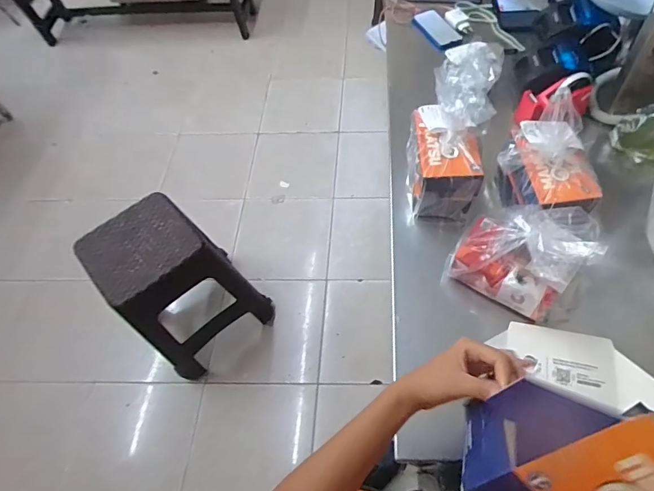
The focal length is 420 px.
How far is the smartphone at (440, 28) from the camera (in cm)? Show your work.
Opposite edges: (419, 13), (454, 46)
Actual size parallel to the image plane ≈ 13.0 cm
Apparent size = sqrt((454 - 419)^2 + (46 - 13)^2) = 48 px
Depth = focal length * actual size / apparent size = 420 * 13.0 / 48 = 113.8 cm
